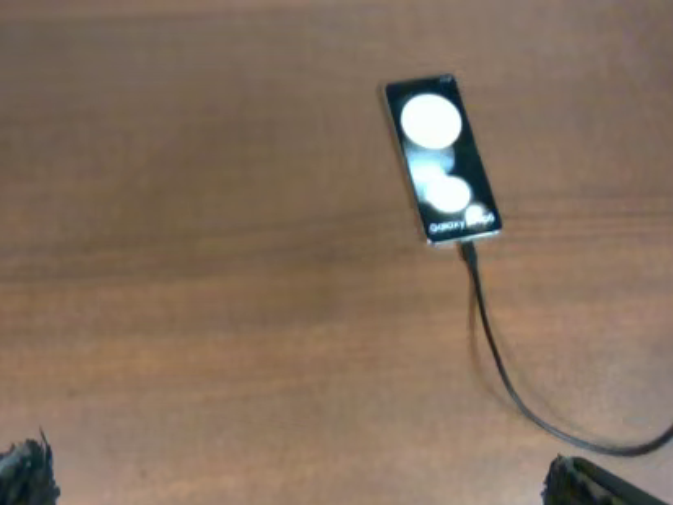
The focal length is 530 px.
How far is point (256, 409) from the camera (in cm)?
42.1
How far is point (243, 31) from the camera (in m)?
0.519
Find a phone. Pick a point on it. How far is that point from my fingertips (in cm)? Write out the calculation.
Where the fingertips would meet: pixel (305, 481), depth: about 9.5 cm
Phone: pixel (460, 217), depth: about 47.0 cm
Forward = object depth - fingertip depth = 47.0 - 9.5 = 37.5 cm
Right of the fingertips: about 13.4 cm
Down from the fingertips: about -10.2 cm
Total distance = sqrt(forward^2 + right^2 + down^2) = sqrt(37.5^2 + 13.4^2 + (-10.2)^2) = 41.1 cm
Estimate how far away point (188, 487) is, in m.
0.402
